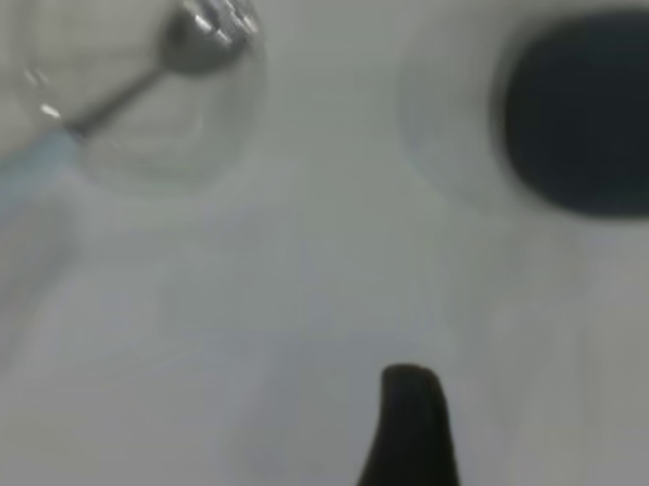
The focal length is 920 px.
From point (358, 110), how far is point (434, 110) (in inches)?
1.62

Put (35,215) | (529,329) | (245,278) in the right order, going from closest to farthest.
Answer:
1. (35,215)
2. (245,278)
3. (529,329)

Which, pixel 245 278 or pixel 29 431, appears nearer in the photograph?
pixel 29 431

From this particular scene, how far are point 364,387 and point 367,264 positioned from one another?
0.05 meters

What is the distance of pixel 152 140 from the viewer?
330 millimetres

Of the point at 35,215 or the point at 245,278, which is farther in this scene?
the point at 245,278

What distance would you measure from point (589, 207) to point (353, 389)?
131 mm

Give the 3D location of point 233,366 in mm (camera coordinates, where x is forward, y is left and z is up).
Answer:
(357, 35, -48)

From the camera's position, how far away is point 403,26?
38.9 cm

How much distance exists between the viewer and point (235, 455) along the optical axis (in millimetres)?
361

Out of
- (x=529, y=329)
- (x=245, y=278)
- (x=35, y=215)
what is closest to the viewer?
(x=35, y=215)

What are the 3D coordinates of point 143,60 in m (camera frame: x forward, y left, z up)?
(0.325, 0.064, 0.065)

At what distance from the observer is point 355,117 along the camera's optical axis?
0.38m

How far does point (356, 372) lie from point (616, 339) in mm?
166

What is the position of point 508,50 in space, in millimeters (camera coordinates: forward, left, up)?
(424, -85, 89)

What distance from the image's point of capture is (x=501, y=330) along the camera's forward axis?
0.44 metres

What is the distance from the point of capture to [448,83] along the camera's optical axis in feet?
1.33

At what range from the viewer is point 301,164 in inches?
14.42

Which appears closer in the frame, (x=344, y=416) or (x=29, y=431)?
(x=29, y=431)

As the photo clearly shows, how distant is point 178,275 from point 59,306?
0.148 feet

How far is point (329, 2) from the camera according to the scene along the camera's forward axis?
36.7 cm

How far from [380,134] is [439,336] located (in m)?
0.10

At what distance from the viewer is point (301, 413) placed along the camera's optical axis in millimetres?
376
